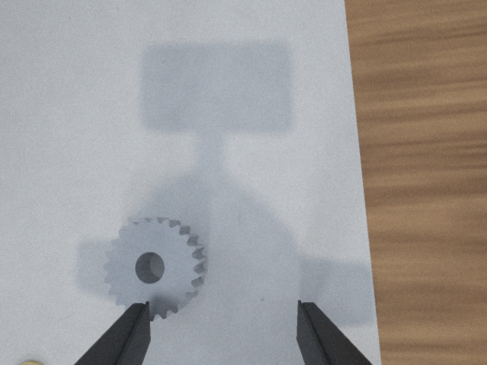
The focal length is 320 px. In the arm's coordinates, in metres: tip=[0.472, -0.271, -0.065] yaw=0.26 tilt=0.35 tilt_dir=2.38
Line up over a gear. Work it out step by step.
Gear: at (139, 275)
Where the gripper would land: (229, 311)
Offset right in the image ≈ -0.037 m
Offset up in the image ≈ 0.016 m
Image right, in the arm's axes = (cos(yaw), sin(yaw)) = (cos(0.26), sin(0.26)) = (0.966, 0.257)
Image up, in the arm's axes = (-sin(yaw), cos(yaw)) = (-0.257, 0.966)
Move = offset right × image right + offset up × image up = -0.037 × (0.966, 0.257) + 0.016 × (-0.257, 0.966) = (-0.040, 0.006) m
Target = tip + move = (0.472, -0.271) + (-0.040, 0.006) = (0.432, -0.265) m
Length of the move = √((-0.040)² + 0.006²) = 0.040 m
Lined up already (within 0.02 m)? 0.040 ≥ 0.02, so no
